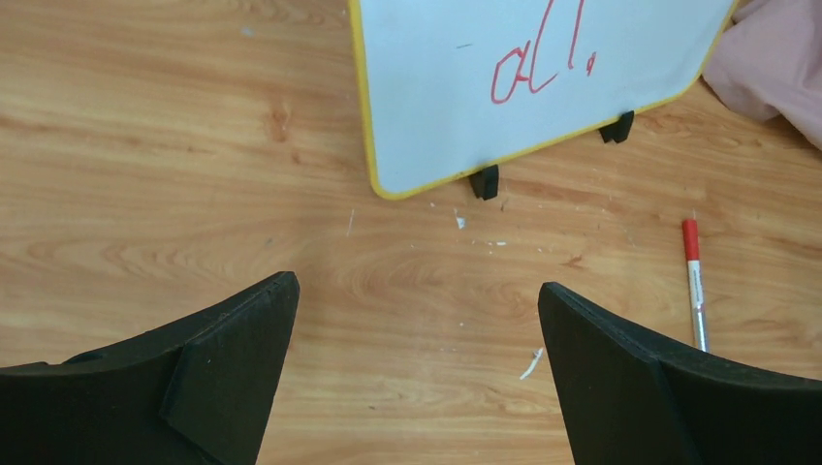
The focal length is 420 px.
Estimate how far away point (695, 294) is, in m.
0.411
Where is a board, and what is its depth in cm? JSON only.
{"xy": [494, 77], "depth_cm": 28.3}
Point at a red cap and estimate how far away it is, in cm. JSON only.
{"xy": [689, 225], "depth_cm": 42.0}
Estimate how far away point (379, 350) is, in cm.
32.5
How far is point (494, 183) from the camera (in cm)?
33.8
